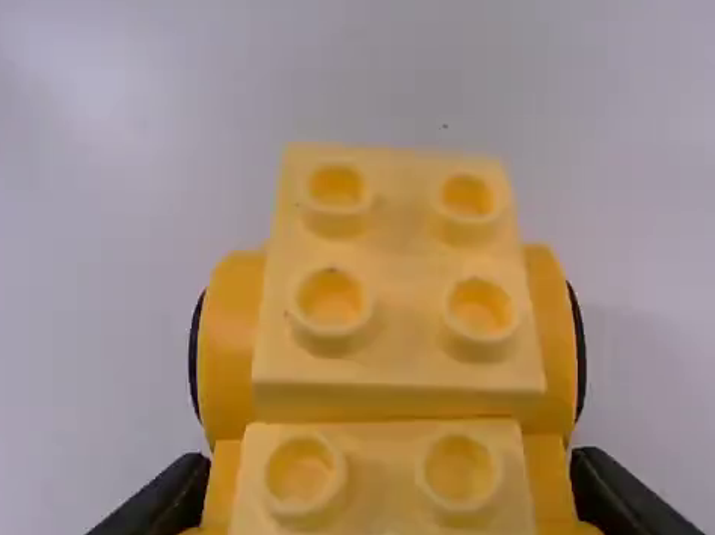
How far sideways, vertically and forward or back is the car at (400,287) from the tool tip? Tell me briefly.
0.0 cm to the right, 3.8 cm up and 0.4 cm back.

